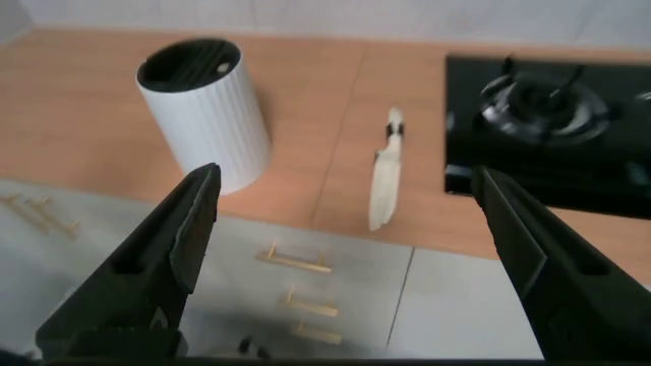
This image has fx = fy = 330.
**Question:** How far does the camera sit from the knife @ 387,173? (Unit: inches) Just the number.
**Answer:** 22.0

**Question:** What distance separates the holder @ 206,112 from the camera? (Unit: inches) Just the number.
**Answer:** 17.2

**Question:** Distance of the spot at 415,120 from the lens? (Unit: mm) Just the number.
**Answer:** 660

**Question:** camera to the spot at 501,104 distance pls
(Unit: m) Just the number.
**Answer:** 0.663

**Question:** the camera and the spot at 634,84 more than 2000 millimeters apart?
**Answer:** No

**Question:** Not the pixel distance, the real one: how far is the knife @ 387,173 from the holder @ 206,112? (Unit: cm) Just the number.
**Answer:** 29.6

